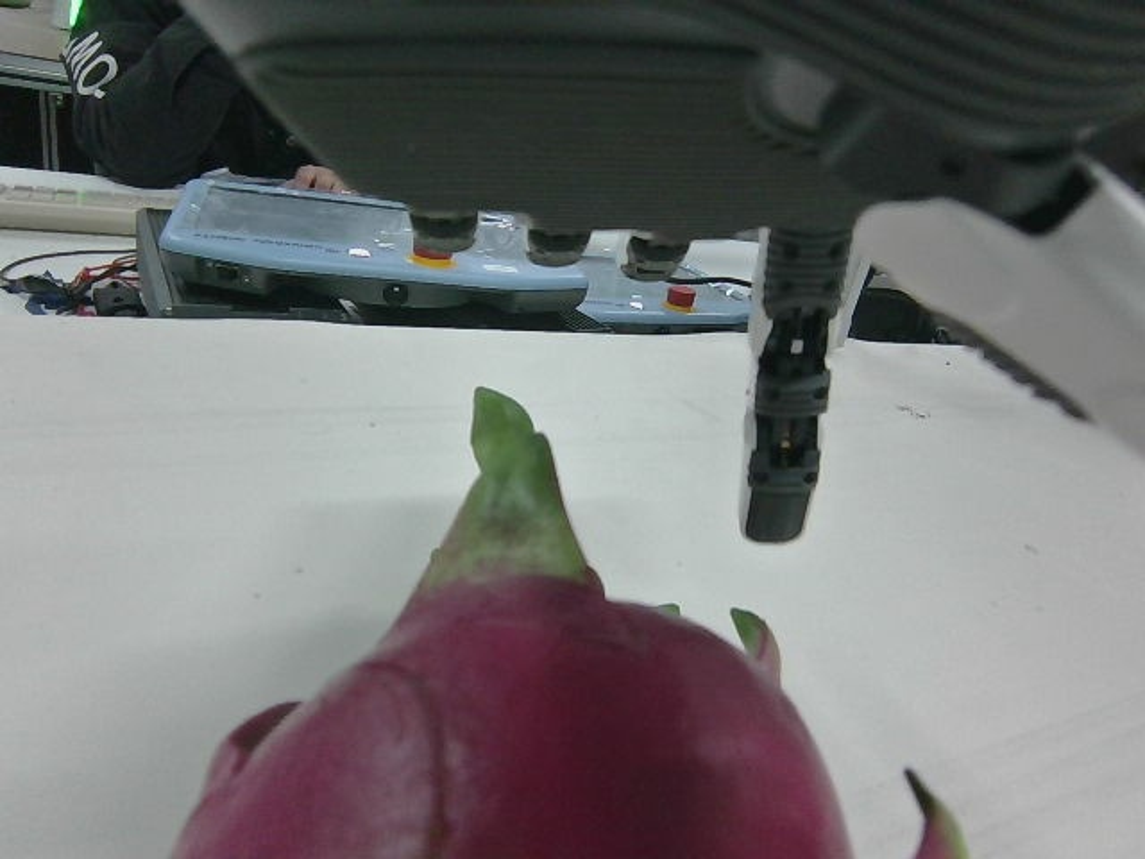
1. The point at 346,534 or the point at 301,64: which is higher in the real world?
point at 301,64
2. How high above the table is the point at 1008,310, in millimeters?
166
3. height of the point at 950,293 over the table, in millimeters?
166
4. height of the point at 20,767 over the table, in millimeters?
0
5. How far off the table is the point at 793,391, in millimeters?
130
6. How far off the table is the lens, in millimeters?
183
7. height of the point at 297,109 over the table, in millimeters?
170
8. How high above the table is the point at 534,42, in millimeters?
181
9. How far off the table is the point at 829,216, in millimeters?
170
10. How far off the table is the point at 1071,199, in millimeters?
178
